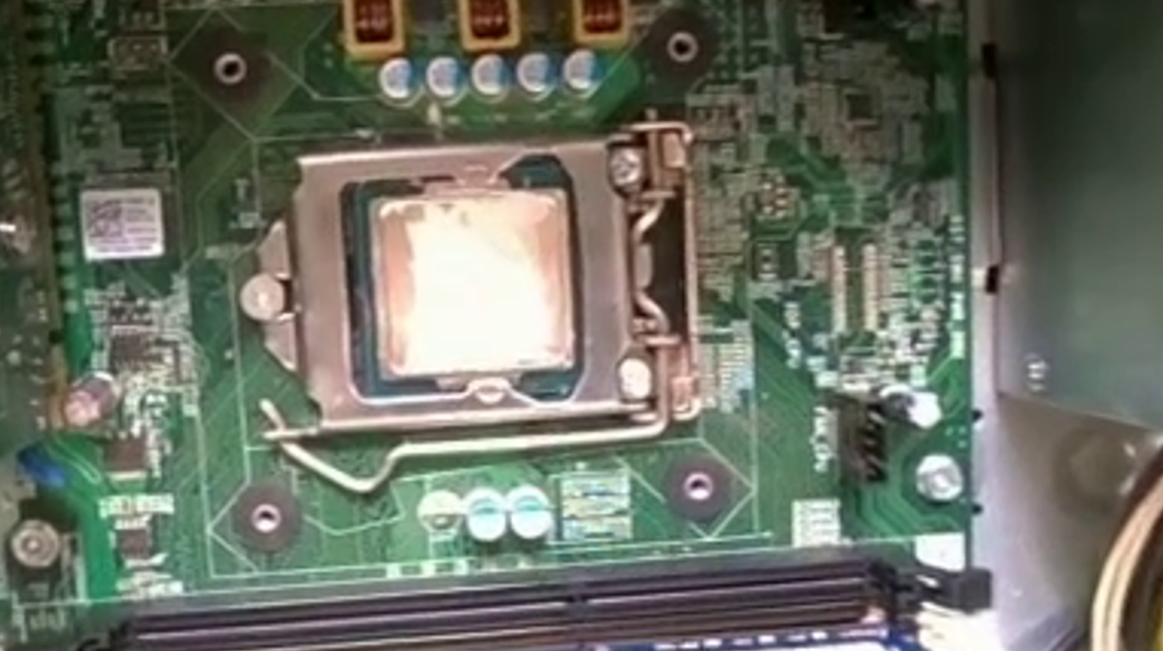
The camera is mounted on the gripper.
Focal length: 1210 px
Toward the CPU socket, the green motherboard near <372, 132> must move in the image in this vertical direction: down.
Answer: to be horizontally centred in the photo, the green motherboard near <372, 132> moves right.
